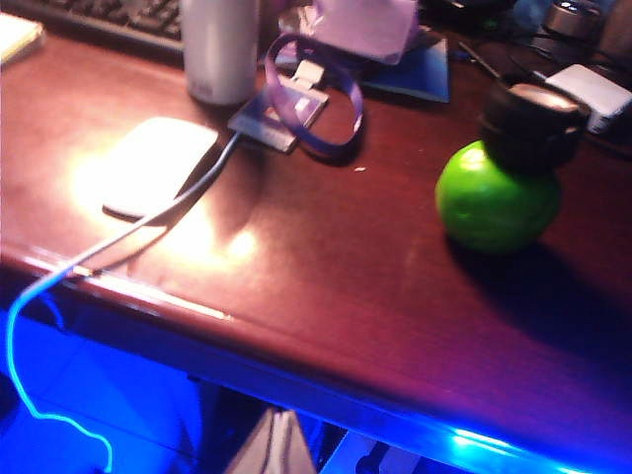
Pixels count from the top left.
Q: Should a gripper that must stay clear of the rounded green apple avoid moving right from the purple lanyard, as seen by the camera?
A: yes
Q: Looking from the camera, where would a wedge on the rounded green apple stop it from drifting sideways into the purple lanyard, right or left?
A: left
